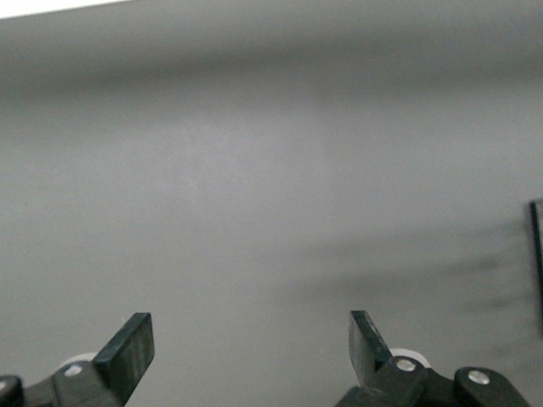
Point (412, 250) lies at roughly 531 mm from the camera.
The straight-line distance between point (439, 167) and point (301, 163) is 216 mm.
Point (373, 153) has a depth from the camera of 524 mm.
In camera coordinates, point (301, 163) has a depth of 528 mm.
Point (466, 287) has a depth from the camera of 532 mm.
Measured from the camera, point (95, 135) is 533 mm away.
